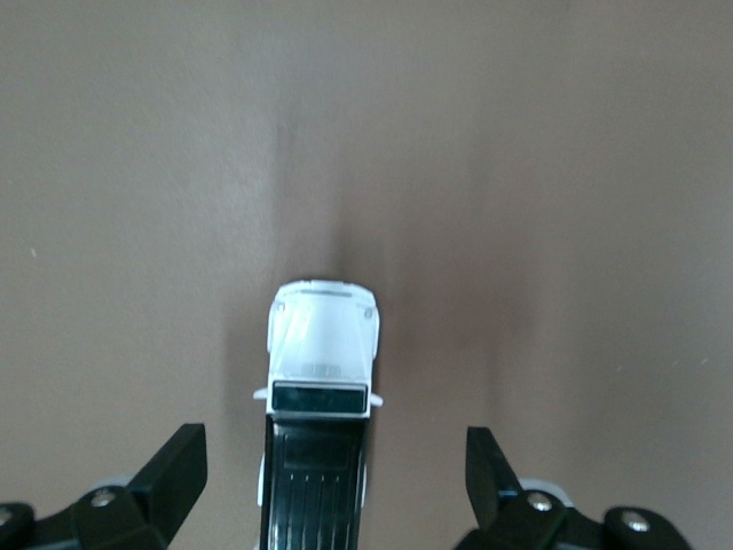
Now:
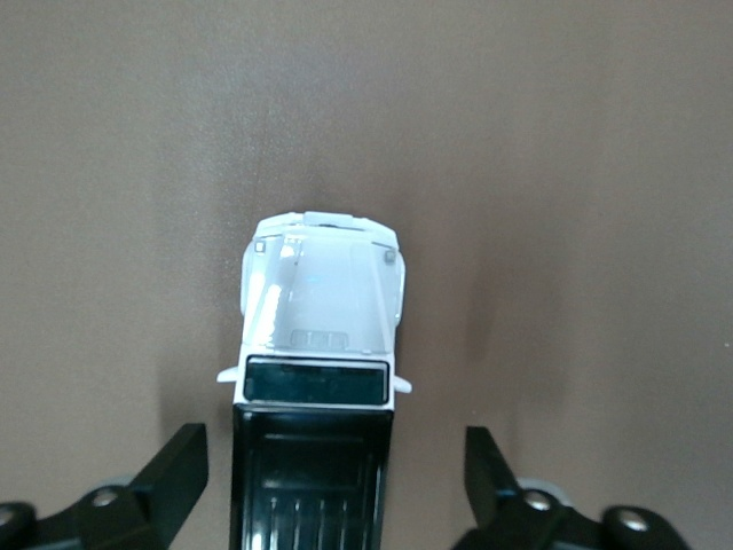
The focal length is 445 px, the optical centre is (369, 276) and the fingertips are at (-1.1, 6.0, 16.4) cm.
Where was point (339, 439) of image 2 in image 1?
[334, 436]
